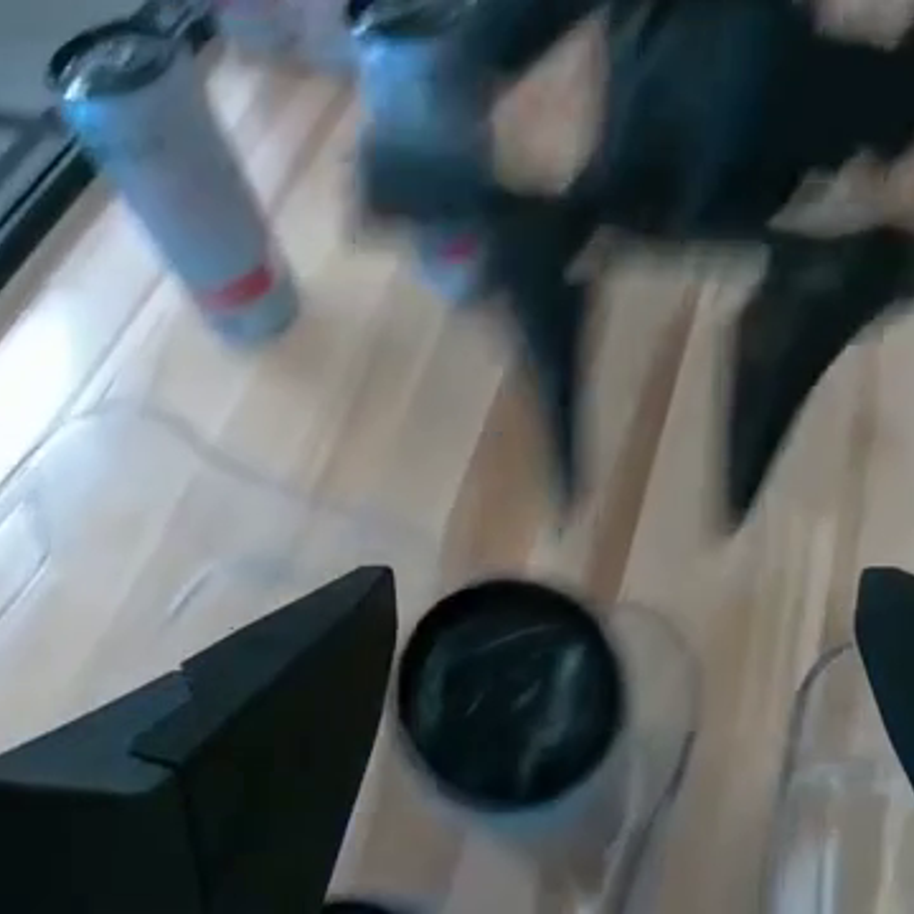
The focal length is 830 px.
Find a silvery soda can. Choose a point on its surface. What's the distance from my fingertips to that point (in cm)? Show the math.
Where the fingertips would meet: pixel (640, 608), depth ≈ 11.0 cm
Silvery soda can: pixel (128, 79), depth ≈ 33.5 cm
Forward = object depth - fingertip depth = 33.5 - 11.0 = 22.5 cm
Right of the fingertips ≈ -19.0 cm
Down from the fingertips ≈ -17.7 cm
Distance = √(forward² + right² + down²) = √(22.5² + (-19.0)² + (-17.7)²) = 34.4 cm
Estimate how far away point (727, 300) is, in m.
0.45
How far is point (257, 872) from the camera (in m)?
0.07
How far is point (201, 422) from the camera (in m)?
0.43
